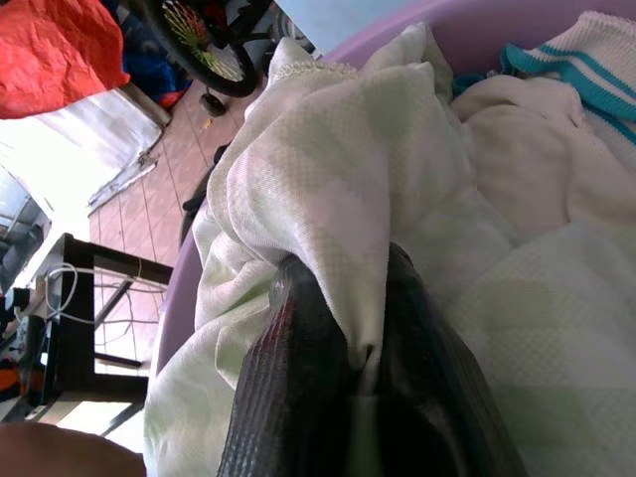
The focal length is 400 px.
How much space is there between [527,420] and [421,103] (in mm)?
67

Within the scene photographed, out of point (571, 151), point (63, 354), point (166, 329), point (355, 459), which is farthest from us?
point (63, 354)

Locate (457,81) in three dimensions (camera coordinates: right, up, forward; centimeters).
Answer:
(8.0, 8.8, 22.9)

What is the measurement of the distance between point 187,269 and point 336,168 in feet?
0.72

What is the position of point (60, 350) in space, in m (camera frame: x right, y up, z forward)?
(-0.494, -0.220, 0.765)

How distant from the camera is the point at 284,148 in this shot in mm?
71

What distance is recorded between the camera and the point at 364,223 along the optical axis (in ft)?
0.22

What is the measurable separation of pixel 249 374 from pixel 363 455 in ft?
0.07

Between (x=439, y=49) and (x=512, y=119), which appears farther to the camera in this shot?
(x=439, y=49)

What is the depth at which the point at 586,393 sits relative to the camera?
68 mm

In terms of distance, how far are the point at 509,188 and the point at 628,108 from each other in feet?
0.18

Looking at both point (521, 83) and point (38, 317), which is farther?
point (38, 317)

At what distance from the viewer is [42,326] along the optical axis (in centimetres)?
80.8

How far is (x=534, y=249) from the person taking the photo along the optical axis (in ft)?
0.32

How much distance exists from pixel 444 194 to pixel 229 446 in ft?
0.28

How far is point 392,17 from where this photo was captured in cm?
22.3

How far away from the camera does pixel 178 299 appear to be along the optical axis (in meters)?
0.26

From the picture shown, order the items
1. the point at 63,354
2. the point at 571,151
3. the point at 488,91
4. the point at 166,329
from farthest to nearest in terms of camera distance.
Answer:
the point at 63,354
the point at 166,329
the point at 488,91
the point at 571,151

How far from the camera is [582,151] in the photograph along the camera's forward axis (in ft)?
0.49

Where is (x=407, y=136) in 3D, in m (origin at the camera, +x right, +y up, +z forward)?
(0.020, 0.022, 0.090)

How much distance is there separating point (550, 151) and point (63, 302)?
93.2 centimetres

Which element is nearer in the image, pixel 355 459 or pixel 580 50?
pixel 355 459

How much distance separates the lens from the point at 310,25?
338 mm
